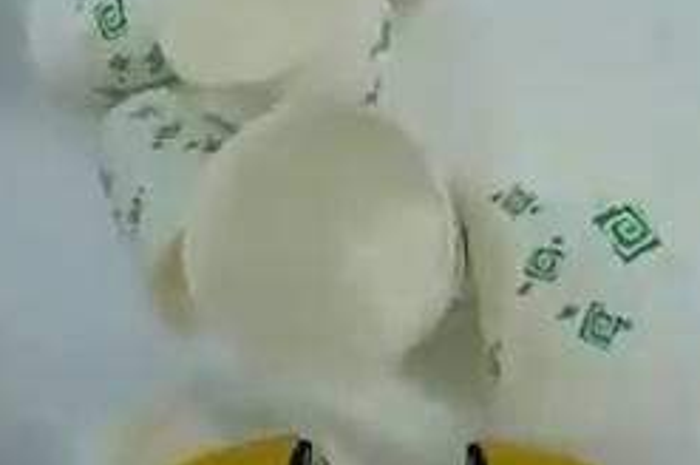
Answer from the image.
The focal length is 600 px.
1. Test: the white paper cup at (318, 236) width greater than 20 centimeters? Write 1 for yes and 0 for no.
0
